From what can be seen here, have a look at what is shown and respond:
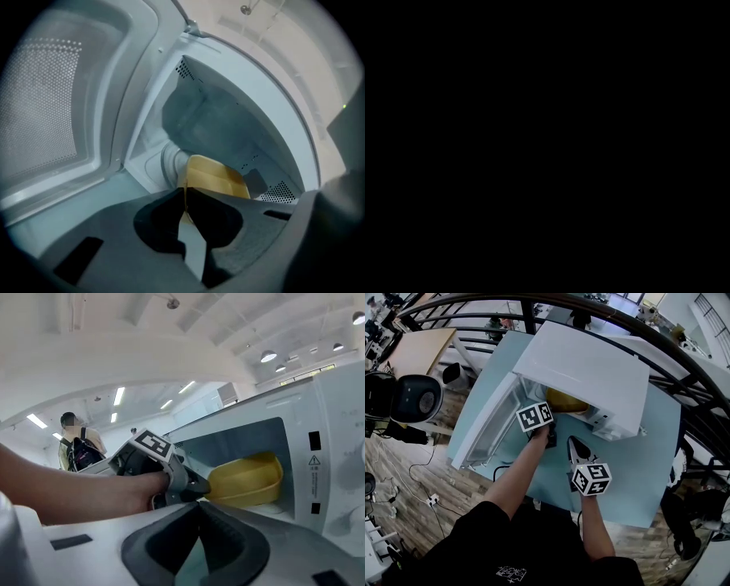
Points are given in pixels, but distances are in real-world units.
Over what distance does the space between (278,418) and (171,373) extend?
2.83m

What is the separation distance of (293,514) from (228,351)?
216.94 inches

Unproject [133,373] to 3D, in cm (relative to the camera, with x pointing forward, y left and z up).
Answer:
(204.2, 93.2, 120.9)

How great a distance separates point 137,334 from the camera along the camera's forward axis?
2135 mm

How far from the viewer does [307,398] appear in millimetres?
81

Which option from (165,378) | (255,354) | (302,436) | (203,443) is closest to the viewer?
(302,436)

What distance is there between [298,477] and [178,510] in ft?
0.50

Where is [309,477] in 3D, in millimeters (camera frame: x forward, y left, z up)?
(97, -155, -48)

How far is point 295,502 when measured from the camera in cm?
11.9

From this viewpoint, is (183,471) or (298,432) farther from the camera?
(183,471)

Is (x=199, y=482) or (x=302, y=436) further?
(x=199, y=482)

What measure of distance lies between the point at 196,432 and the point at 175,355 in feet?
10.34

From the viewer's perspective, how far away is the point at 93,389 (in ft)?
5.67

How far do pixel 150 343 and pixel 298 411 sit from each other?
315.2 centimetres

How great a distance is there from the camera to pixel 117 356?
1.89 m

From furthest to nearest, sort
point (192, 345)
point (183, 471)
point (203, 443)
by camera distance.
point (192, 345), point (203, 443), point (183, 471)

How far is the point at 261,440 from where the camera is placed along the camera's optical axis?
361 millimetres

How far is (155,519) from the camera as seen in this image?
2.92 inches

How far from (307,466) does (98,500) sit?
0.25 metres

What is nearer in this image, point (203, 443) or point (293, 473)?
point (293, 473)

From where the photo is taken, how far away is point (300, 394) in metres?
0.09

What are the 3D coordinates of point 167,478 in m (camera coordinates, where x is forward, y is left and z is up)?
(0.167, 0.023, -0.055)

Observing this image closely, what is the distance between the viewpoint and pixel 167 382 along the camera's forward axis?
8.481 ft
